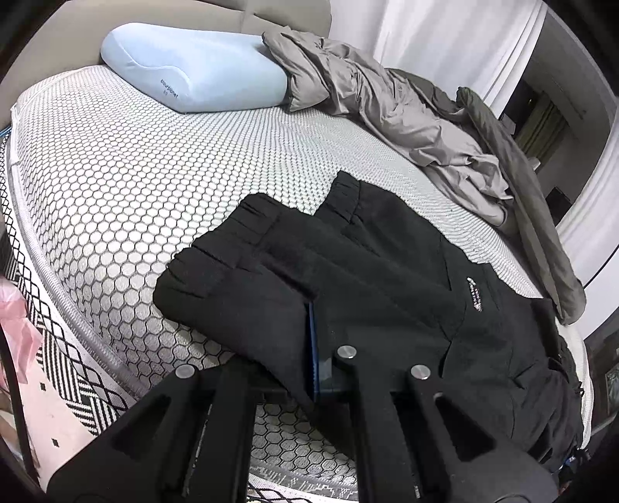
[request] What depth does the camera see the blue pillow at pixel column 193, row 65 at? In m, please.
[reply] around 0.280 m
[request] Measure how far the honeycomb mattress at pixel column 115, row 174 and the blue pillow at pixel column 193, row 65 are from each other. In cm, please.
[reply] around 24.8 cm
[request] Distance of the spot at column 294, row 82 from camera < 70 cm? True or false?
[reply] true
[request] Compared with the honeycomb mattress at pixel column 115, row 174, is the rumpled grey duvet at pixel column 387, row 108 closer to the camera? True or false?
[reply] false
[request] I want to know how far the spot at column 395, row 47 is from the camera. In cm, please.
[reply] around 128.0 cm
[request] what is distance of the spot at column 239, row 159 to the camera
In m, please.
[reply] around 0.280 m
